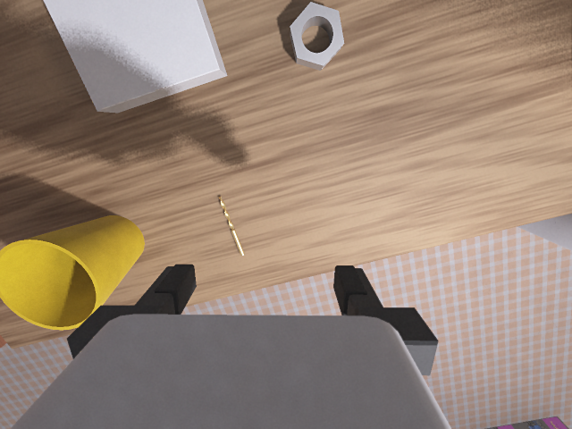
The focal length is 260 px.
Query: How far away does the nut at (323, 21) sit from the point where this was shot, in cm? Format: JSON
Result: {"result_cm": 20.9}
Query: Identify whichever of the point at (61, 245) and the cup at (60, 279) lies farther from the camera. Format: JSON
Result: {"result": "cup at (60, 279)"}
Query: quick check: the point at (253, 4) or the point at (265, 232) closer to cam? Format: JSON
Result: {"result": "point at (253, 4)"}
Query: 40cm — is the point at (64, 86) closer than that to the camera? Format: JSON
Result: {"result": true}
